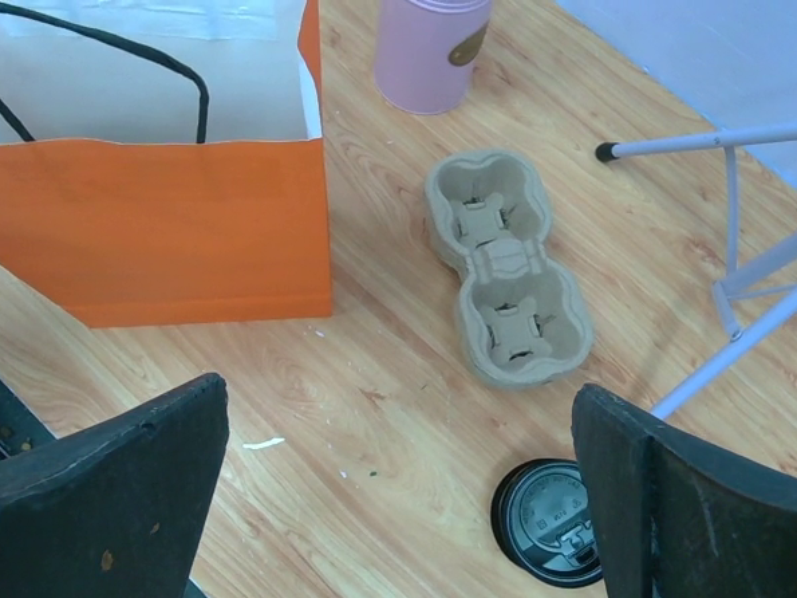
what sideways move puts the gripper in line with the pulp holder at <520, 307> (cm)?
Right by 9.4 centimeters.
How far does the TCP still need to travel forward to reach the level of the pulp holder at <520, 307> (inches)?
10.2 inches.
